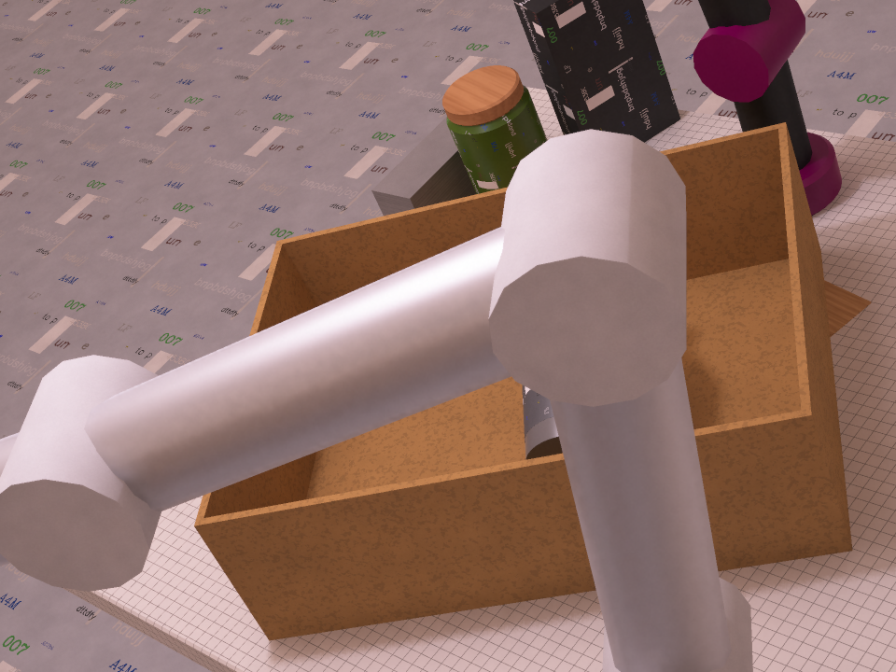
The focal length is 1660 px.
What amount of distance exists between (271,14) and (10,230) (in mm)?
729

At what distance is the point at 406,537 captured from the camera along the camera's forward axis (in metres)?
1.063

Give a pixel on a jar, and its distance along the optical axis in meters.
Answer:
(492, 124), 1.352 meters

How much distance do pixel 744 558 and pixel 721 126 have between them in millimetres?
495

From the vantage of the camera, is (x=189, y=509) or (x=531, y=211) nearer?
(x=531, y=211)

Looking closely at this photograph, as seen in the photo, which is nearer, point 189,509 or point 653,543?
point 653,543

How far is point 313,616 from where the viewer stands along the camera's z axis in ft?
3.693

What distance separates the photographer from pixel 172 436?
768 millimetres

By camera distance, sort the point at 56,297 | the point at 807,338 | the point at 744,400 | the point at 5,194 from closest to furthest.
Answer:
1. the point at 807,338
2. the point at 744,400
3. the point at 56,297
4. the point at 5,194

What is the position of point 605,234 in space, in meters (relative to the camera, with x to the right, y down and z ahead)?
(0.062, -0.040, 0.652)

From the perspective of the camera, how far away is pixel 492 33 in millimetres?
3082

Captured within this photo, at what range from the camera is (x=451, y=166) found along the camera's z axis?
4.676ft

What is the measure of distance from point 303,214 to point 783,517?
6.250 ft

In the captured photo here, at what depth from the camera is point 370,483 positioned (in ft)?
4.034

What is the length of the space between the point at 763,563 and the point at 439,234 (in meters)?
0.377

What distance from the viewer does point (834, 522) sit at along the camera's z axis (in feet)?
3.324

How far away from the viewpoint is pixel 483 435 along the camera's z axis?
1.225 m

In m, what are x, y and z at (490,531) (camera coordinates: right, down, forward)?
(0.027, 0.124, 1.051)
